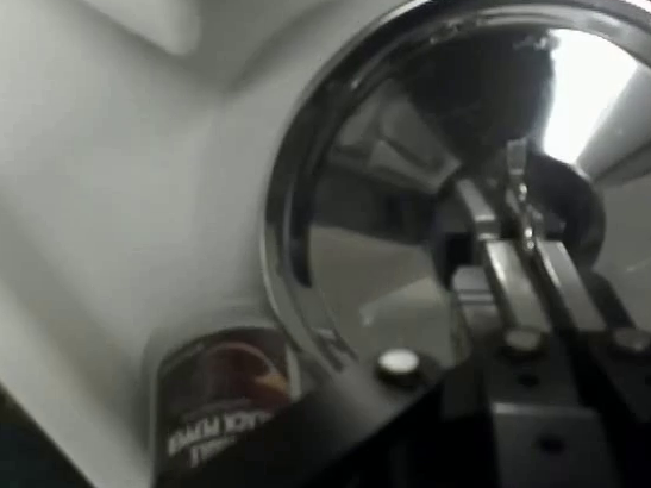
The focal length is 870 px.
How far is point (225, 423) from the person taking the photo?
0.576 ft

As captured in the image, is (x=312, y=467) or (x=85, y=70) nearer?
(x=312, y=467)

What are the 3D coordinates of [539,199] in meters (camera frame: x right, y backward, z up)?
(0.044, -0.177, 0.009)

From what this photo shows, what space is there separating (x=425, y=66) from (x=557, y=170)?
35mm

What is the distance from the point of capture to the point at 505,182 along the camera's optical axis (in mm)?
175

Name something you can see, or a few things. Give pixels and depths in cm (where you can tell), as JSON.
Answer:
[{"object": "jar", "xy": [226, 388]}, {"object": "lid", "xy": [609, 132], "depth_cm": 17.3}]

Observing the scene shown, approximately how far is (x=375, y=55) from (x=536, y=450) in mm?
94

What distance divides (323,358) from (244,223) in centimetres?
3.6

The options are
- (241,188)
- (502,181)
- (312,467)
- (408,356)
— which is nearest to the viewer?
(312,467)

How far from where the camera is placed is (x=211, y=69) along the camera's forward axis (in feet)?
0.61

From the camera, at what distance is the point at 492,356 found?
0.13 m

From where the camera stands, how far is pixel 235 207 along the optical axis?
0.653 feet

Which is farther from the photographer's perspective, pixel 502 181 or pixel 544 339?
pixel 502 181

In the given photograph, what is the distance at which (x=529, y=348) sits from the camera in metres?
0.13

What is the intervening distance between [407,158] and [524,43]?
0.106 feet

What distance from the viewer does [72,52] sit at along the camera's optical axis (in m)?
0.18

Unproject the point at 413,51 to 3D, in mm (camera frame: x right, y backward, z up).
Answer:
(17, -169, 38)

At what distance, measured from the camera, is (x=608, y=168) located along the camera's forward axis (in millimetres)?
175
